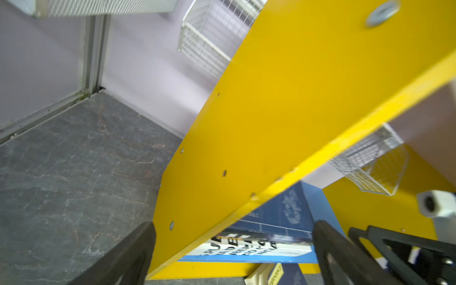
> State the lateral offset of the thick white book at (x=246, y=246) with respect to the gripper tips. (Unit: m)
Something like 0.02 m to the right.
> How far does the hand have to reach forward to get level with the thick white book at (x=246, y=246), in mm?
That'd be 71 mm.
